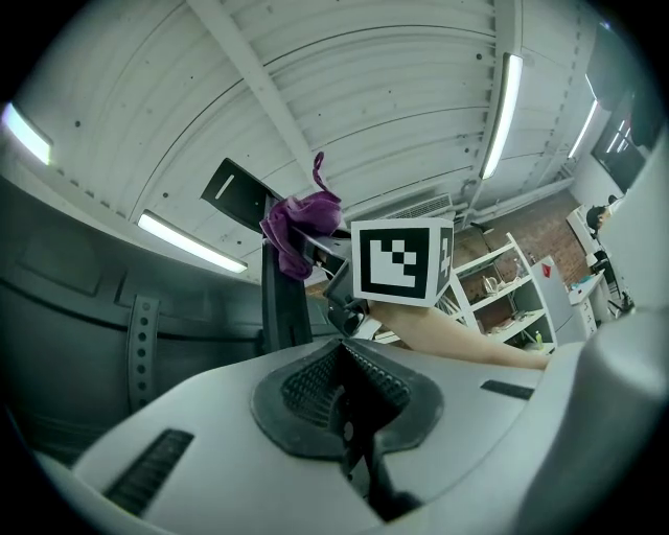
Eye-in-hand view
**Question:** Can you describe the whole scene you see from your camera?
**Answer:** A dark gripper on a pale mount is at the bottom of the view, with a purple cloth, a black upright part and a bare arm near a cube with a black and white marker. Behind them is a room with a white ceiling, long bright lights, a brick wall and white shelves holding various items.

**Question:** Camera distance of the surface at (344, 293), in centimeters? No need to be exact.
**Answer:** The camera's distance to the surface at (344, 293) comes out to 15 cm.

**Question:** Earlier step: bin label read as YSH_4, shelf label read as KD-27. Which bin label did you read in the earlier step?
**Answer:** The bin label you read was YSH_4.

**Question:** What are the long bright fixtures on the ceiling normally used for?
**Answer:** They are used to light up the room.

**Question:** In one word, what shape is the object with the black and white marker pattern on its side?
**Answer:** Cube

**Question:** Depth to the cloth near (301, 225), please. Use centimeters. No need to be exact.
**Answer:** The distance between the lens and the cloth near (301, 225) is 18 cm.

